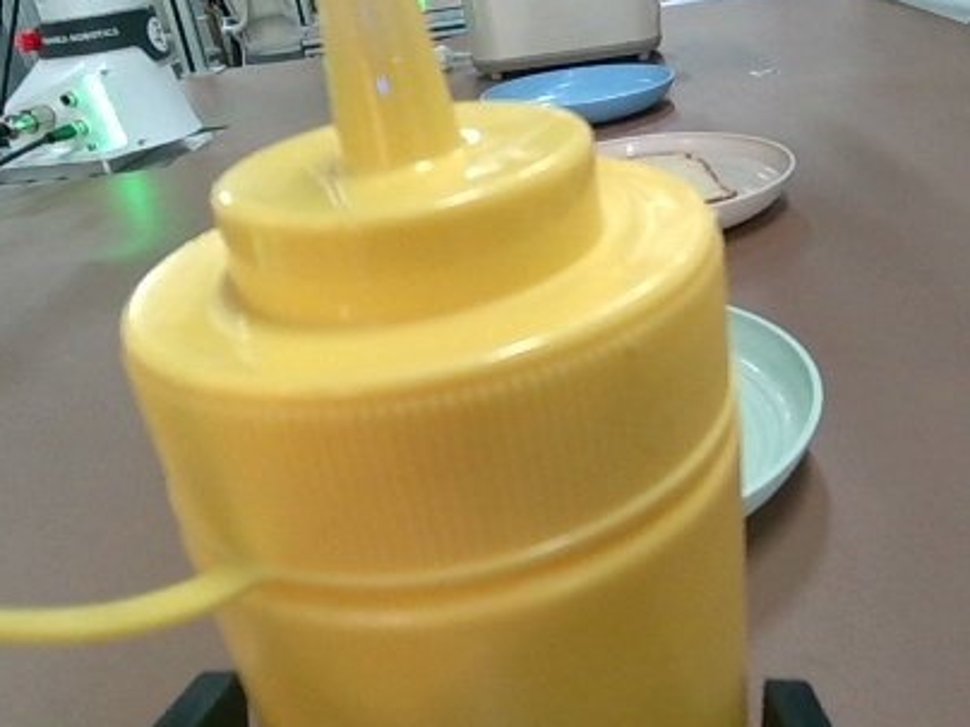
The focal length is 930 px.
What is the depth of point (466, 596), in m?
0.080
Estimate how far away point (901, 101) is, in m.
0.815
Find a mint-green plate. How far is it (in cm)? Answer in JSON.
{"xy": [774, 368], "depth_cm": 37.3}
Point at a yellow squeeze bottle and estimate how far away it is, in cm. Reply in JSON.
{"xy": [433, 368], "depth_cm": 7.3}
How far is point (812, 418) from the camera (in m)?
0.324
